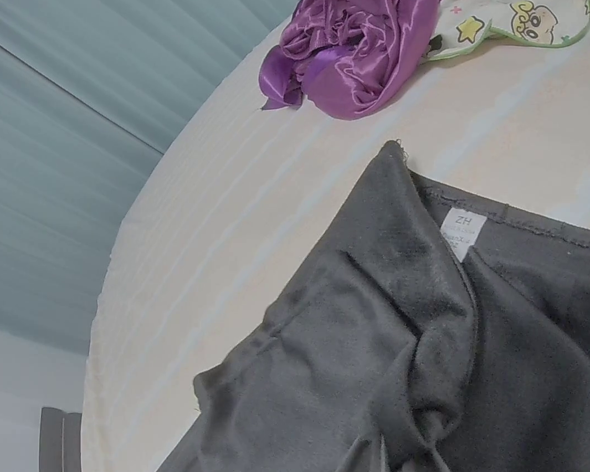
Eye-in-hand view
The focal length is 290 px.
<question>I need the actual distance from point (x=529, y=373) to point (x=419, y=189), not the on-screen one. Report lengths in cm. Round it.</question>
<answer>11</answer>
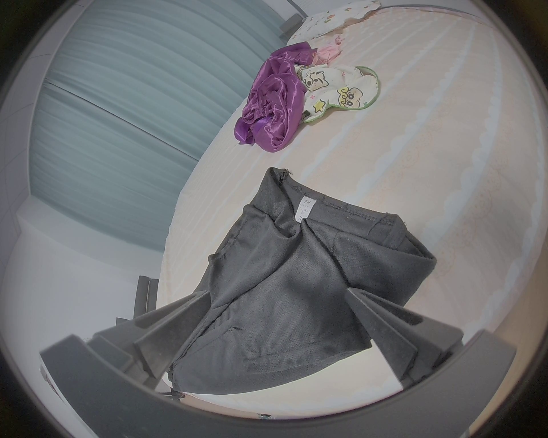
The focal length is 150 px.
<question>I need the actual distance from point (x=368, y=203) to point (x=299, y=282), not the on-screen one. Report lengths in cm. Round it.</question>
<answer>10</answer>
